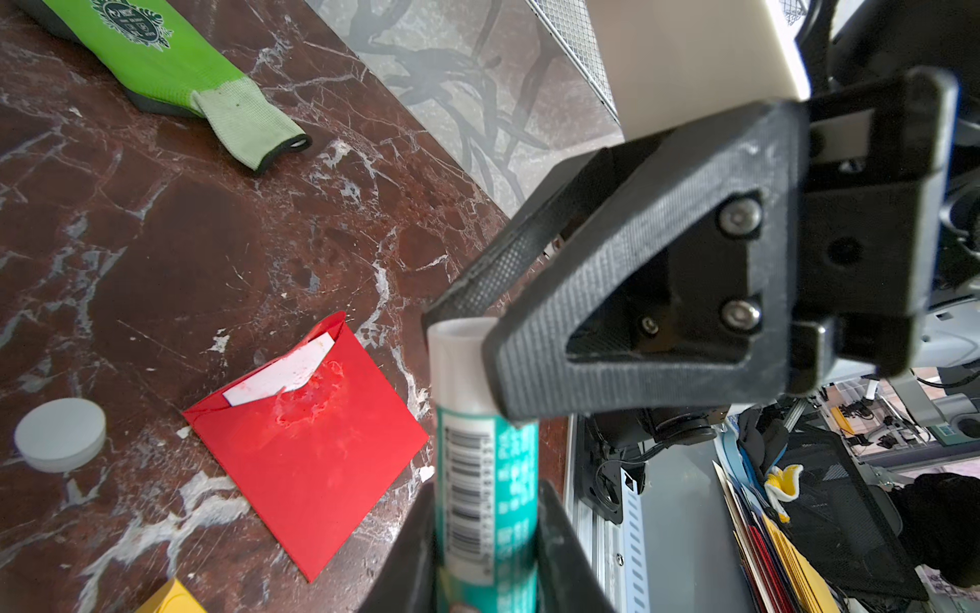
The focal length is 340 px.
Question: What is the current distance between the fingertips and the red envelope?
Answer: 0.165 m

